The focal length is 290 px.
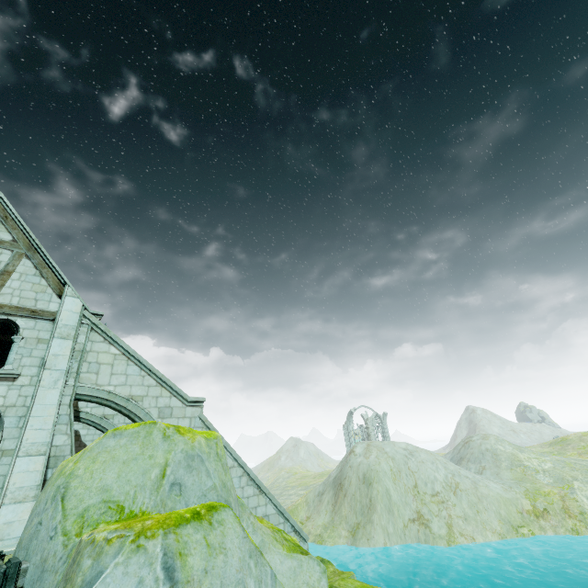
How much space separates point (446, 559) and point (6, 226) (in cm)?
3775

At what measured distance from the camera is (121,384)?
419 inches

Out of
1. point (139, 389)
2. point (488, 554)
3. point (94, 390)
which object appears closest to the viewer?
point (94, 390)

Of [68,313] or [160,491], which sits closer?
[160,491]

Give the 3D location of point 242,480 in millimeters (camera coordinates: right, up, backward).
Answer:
(-2104, -7539, -11914)

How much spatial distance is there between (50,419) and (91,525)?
6.23 m

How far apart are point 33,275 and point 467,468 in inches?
1832

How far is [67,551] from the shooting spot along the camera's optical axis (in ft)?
13.6

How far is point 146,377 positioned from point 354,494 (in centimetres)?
3066

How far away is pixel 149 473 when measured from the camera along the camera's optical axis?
16.7ft

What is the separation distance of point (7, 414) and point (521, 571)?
35.3 metres

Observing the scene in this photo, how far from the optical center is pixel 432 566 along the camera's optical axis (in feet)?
85.0

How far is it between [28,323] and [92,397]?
3.22 metres

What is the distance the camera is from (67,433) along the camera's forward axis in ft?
30.1

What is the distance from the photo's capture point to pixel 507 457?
35.2m

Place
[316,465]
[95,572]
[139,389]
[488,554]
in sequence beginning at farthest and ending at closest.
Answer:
[316,465], [488,554], [139,389], [95,572]

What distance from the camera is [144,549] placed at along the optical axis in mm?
3518

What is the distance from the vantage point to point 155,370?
11453 millimetres

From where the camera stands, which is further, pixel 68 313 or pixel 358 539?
pixel 358 539

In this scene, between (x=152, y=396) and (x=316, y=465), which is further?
(x=316, y=465)

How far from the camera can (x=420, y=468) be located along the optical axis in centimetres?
3250

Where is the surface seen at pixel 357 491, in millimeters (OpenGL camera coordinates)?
(6970, -21613, -32094)

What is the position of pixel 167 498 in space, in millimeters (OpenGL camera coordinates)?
(-2122, -3433, -4938)
